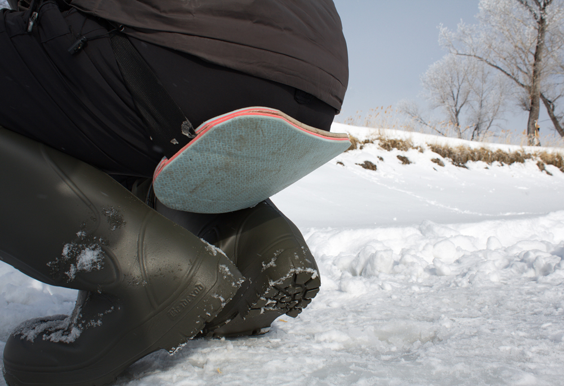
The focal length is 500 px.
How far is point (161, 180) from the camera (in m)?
0.751
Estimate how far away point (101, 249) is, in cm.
69.4
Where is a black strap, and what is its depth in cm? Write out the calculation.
Location: (151, 98)
Edge pixels: (113, 34), (180, 149)
Apparent span = √((180 - 113)² + (149 - 34)²) = 133 px
True span ≈ 18.4 cm
Distance from the camera = focal length × true span / apparent span = 500 × 18.4 / 133 = 69.2 cm
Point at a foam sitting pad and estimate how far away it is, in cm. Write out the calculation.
Location: (242, 161)
Edge pixels: (153, 186), (346, 134)
Apparent span = √((346 - 153)² + (186 - 134)²) = 200 px
True span ≈ 30.3 cm
Distance from the camera = focal length × true span / apparent span = 500 × 30.3 / 200 = 75.8 cm
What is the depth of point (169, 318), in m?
0.721
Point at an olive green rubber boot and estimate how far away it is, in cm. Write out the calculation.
Location: (258, 264)
Edge pixels: (224, 213), (291, 316)
Apparent span = √((291 - 224)² + (316 - 213)²) = 123 px
True span ≈ 21.9 cm
Distance from the camera = focal length × true span / apparent span = 500 × 21.9 / 123 = 89.0 cm
